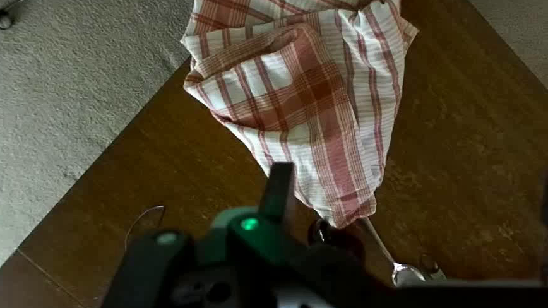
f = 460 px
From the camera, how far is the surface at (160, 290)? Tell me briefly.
Roughly 9.6 cm from the viewpoint.
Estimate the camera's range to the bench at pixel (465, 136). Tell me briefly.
The camera is 58.1 cm from the bench at pixel (465, 136).
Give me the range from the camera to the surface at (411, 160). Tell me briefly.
About 61.1 cm.
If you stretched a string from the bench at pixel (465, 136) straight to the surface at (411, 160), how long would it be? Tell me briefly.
Best guess: 7.8 cm.
